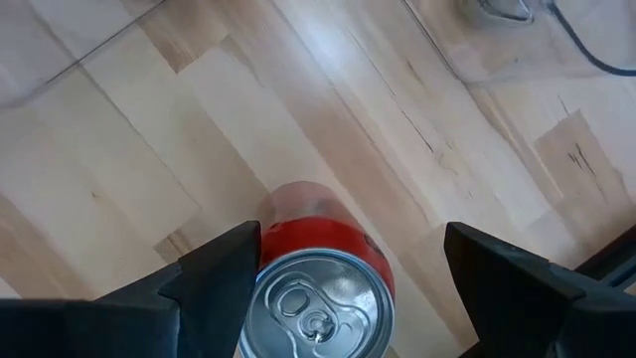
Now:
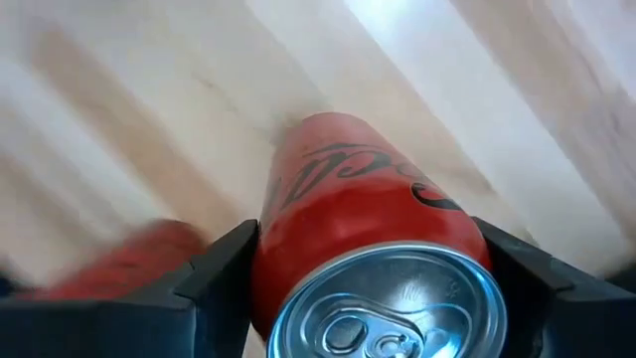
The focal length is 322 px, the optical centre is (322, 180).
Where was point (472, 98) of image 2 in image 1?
hidden
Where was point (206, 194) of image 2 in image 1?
hidden
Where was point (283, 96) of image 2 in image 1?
[191, 231]
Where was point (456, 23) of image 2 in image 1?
[334, 185]
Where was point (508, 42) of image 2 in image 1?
[372, 202]
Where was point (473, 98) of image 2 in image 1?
hidden
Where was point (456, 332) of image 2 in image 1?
moved
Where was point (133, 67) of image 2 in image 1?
[52, 196]
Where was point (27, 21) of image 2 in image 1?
out of view
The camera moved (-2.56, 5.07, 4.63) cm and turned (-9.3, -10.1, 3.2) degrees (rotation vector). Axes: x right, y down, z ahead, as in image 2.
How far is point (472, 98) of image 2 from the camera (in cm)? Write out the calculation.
Match in image 1: hidden, so can't triangulate
Estimated depth ~ 18.3 cm
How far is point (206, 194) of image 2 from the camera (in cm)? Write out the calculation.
Match in image 1: hidden, so can't triangulate
Estimated depth ~ 21.0 cm
